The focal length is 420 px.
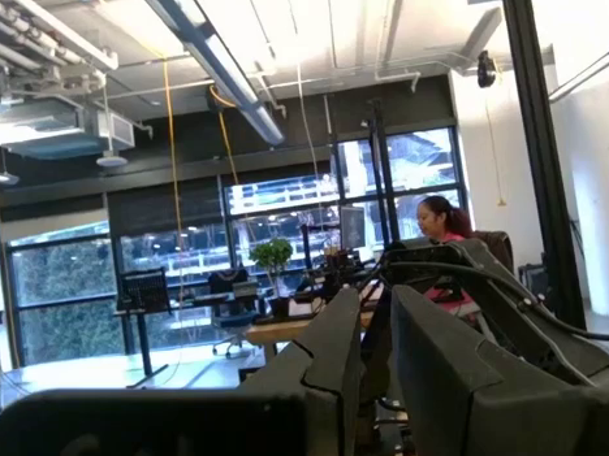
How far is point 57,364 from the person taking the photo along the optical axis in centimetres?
472.6

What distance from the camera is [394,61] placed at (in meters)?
4.377

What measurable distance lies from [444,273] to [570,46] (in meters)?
4.307

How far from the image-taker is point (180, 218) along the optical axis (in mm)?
4795

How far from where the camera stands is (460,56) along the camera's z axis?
4369mm

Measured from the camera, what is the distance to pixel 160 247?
4777 mm

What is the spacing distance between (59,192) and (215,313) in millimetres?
2282

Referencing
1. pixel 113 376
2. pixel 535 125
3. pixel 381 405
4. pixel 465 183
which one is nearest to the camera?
pixel 535 125

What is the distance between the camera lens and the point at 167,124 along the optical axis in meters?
4.921

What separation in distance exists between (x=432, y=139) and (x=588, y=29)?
5.796 feet

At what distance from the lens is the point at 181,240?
4.771 meters

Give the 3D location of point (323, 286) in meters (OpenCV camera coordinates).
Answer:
(0.105, 0.315, 2.268)

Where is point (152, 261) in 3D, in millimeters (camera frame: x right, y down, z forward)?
(-1663, 373, 4763)

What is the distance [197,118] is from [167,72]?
32.91 inches

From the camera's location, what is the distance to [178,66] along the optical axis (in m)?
4.038

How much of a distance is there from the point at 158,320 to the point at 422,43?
3946 mm

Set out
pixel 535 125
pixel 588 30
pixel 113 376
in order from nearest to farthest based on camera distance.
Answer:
pixel 535 125
pixel 588 30
pixel 113 376

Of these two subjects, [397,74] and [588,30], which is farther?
[397,74]

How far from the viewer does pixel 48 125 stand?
415.3cm

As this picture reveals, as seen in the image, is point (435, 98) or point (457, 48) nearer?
point (457, 48)

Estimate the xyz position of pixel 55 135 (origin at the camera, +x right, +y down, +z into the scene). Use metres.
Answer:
(-2.472, -0.920, 4.353)

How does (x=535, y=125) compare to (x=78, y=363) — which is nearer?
(x=535, y=125)

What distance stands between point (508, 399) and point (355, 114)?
4.968m
